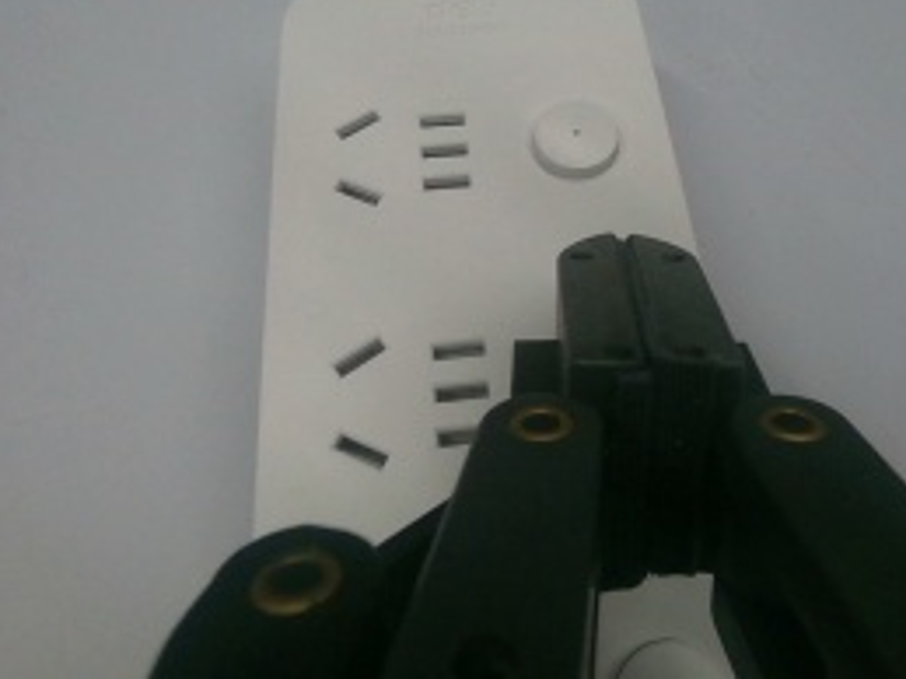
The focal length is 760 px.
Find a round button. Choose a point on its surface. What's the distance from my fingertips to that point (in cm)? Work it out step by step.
Where the fingertips would meet: pixel (597, 317), depth ≈ 11.2 cm
Round button: pixel (578, 134), depth ≈ 12.5 cm
Forward = object depth - fingertip depth = 12.5 - 11.2 = 1.3 cm
Right of the fingertips ≈ -0.2 cm
Down from the fingertips ≈ -2.9 cm
Total distance = √(forward² + right² + down²) = √(1.3² + (-0.2)² + (-2.9)²) = 3.2 cm
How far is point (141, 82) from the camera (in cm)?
16.9
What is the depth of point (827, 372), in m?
0.144
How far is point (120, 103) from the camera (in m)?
0.166
